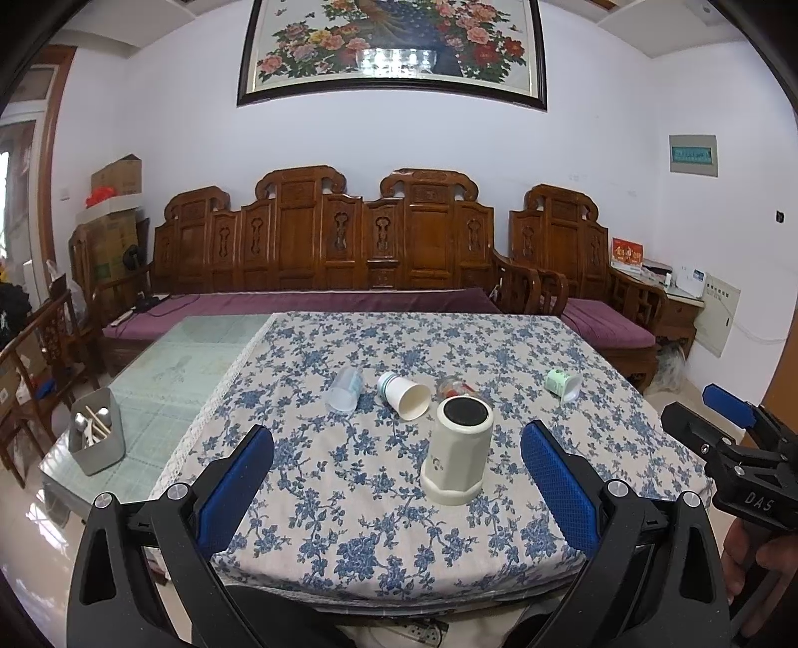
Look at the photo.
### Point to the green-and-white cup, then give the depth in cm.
<563, 385>, 54.9 cm

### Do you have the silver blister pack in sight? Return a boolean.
false

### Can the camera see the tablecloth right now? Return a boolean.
true

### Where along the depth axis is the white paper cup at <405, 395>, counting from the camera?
51.1 cm

